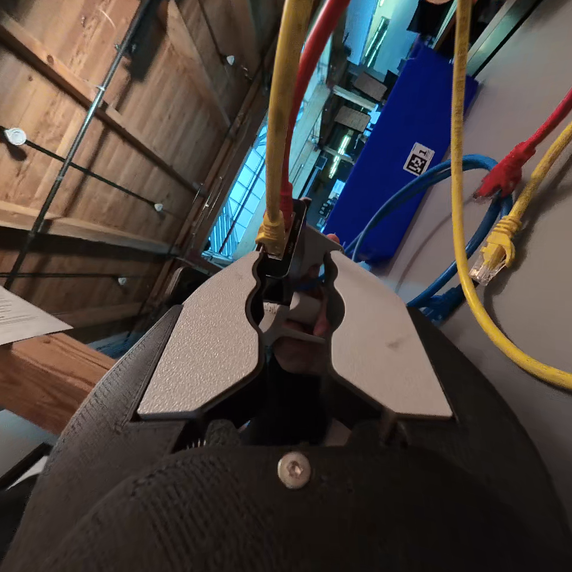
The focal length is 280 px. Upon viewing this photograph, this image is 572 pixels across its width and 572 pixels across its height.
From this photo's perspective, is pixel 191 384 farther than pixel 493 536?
Yes

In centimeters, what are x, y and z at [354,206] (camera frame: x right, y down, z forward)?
(9.1, -10.7, 37.1)

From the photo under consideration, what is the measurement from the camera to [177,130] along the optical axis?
13.667 ft

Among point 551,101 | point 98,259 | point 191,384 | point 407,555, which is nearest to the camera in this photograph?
point 407,555

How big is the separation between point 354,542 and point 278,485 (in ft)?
0.045

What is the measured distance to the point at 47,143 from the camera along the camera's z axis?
2.618m

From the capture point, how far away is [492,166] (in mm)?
175

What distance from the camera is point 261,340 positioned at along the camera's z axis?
0.082m

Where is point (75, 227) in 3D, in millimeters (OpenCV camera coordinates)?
(-2217, -628, 3031)

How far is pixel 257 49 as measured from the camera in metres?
4.481

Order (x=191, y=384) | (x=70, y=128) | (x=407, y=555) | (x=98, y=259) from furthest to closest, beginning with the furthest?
(x=98, y=259) > (x=70, y=128) > (x=191, y=384) > (x=407, y=555)

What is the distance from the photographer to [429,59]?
35.5 cm

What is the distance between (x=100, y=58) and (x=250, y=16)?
96.62 inches

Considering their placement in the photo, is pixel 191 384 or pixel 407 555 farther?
pixel 191 384

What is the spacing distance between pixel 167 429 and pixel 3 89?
3.315 m

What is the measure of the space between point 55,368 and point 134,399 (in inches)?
38.96

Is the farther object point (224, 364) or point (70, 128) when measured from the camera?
point (70, 128)

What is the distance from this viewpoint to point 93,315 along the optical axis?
4.244m

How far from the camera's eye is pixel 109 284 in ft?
14.698

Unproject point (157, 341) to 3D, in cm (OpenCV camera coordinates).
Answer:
(-3.6, 1.5, 8.2)

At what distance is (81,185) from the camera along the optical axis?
10.401 feet

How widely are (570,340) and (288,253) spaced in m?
0.122

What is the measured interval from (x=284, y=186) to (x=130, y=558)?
122 millimetres
